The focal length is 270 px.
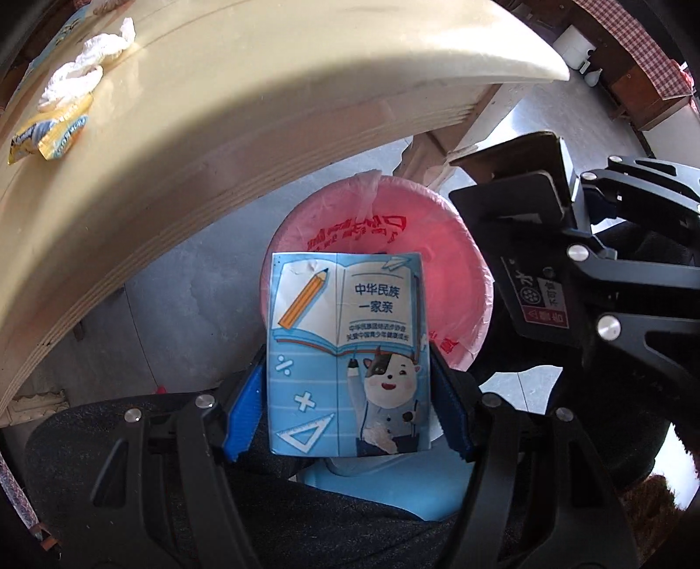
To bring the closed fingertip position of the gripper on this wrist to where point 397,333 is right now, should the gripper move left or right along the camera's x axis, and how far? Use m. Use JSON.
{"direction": "right", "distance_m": 0.018}

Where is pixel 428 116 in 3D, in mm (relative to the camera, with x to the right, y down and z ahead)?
(65, -138, 189)

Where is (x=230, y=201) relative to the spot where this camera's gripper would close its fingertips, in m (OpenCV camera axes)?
(-0.086, -0.092, 0.044)

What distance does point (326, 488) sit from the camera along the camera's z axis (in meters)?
0.29

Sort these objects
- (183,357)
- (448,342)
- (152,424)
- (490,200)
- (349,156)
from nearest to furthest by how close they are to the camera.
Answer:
(152,424) < (490,200) < (349,156) < (448,342) < (183,357)

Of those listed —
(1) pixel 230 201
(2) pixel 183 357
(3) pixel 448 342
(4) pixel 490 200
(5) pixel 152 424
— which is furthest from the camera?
(2) pixel 183 357

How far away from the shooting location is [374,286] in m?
0.10

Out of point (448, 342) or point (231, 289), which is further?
point (231, 289)

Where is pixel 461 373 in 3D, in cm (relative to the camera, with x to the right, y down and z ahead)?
(4.1, 3.4, 8.9)

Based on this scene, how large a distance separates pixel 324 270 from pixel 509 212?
0.246 feet

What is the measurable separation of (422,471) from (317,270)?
31.0cm

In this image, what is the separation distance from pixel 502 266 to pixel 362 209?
23.9 centimetres

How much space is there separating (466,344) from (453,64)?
270 mm

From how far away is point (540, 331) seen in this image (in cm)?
11.5

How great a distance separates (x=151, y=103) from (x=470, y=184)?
67.9 cm

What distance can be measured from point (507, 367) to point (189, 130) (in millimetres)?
444

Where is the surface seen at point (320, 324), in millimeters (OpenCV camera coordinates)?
(-11, 16, 99)

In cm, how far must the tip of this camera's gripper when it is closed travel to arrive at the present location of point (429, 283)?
29.5

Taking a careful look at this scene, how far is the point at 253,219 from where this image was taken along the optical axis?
21.40 inches

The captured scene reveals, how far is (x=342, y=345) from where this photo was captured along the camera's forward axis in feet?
0.32

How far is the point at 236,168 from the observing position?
0.469ft

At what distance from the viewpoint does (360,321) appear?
0.326 ft

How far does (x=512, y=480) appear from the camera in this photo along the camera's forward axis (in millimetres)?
42

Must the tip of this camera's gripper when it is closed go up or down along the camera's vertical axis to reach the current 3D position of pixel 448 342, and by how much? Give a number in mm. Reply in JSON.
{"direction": "down", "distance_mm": 41}

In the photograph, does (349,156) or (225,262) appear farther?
(225,262)

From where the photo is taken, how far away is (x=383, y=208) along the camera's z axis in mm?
336

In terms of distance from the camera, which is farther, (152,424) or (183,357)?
(183,357)
